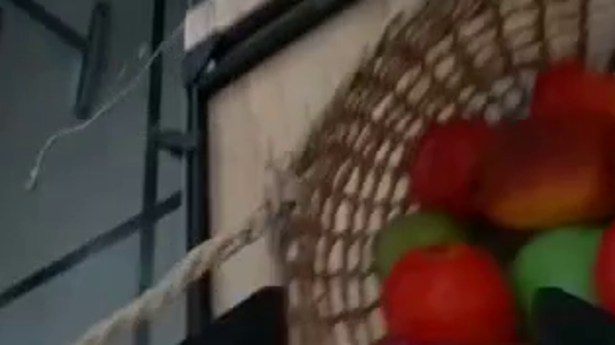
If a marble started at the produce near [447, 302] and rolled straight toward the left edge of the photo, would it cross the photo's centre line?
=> yes
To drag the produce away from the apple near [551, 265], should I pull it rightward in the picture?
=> no
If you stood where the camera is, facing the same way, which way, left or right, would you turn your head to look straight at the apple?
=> right
